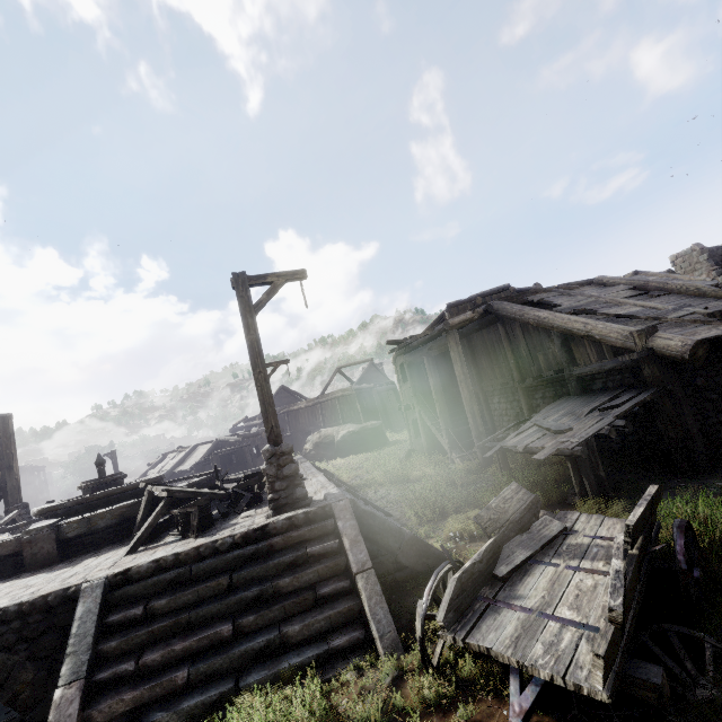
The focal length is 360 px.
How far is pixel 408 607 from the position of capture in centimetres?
534

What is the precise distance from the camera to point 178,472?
2600 centimetres

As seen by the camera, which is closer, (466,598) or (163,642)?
(466,598)

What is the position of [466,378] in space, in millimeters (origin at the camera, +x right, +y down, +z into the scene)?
(3709, 615, 12695)

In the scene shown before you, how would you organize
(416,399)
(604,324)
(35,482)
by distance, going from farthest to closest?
1. (35,482)
2. (416,399)
3. (604,324)

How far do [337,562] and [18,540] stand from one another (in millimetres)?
7038

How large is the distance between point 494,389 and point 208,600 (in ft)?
40.5

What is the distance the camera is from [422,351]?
15.1 meters

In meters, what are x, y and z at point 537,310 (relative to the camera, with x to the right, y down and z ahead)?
(5.72, -1.63, 11.69)

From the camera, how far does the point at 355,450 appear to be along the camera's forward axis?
88.0 feet

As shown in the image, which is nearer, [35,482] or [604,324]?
[604,324]

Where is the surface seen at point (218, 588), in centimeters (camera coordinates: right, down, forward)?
(-205, 326, 518)

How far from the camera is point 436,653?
410cm

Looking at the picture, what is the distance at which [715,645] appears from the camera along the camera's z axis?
3338 millimetres

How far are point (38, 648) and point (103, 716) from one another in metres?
1.65

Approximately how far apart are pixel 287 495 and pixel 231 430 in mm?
37893

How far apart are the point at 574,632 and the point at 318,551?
3452 mm

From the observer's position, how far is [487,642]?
11.3ft

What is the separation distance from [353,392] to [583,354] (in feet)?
87.2

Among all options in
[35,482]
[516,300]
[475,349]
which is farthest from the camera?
[35,482]

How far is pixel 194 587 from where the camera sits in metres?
5.19

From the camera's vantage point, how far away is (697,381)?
8367 millimetres

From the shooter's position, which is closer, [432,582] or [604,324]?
[432,582]
